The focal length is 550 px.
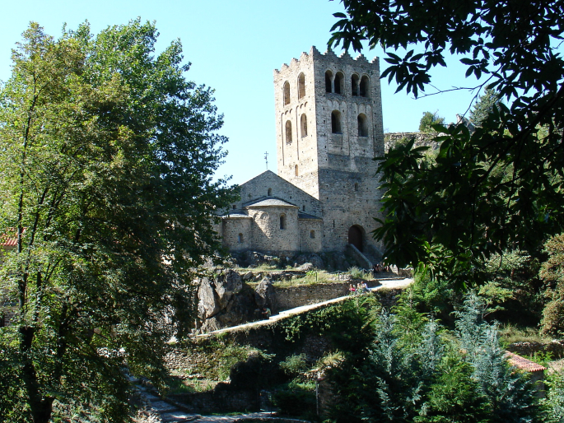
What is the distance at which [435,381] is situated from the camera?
11.2 metres

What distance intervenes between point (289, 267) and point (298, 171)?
40.6ft

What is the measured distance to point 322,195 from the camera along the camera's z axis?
40.2 meters

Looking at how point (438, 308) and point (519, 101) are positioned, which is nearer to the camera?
point (519, 101)

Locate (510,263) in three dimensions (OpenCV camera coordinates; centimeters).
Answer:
(1113, 256, 2763)

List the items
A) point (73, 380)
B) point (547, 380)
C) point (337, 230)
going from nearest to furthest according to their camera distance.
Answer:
point (73, 380) → point (547, 380) → point (337, 230)

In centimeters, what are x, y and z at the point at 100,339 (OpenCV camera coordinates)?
(-355, 250, 1067)

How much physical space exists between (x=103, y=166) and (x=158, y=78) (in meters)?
10.4

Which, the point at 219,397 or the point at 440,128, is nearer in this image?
the point at 440,128

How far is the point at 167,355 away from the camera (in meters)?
22.2

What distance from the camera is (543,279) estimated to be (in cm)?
2691

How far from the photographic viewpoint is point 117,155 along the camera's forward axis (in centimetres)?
1041

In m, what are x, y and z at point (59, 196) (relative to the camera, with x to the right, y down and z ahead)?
(-4.21, -0.29, 10.31)

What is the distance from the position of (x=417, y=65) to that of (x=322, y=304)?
19822 mm

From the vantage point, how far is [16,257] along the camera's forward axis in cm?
979

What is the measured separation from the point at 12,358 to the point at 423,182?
7.42 metres

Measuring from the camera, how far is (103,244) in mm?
9942

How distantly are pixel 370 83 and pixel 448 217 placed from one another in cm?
4058

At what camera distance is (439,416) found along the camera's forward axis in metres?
10.2

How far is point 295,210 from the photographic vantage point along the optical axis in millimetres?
35580

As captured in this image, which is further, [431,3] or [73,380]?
[73,380]

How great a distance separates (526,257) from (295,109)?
69.7 feet

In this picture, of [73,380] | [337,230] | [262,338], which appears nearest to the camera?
[73,380]
